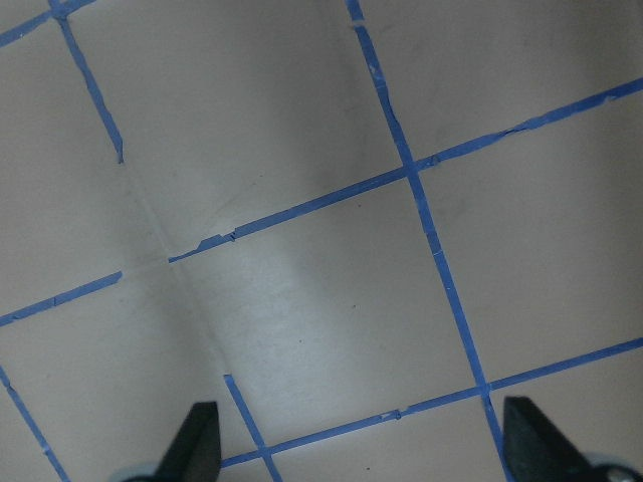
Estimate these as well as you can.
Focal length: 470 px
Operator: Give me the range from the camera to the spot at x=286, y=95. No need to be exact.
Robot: approx. 16 inches
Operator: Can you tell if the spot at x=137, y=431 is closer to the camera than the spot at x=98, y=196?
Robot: no
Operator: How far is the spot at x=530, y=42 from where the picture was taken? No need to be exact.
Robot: approx. 15 inches
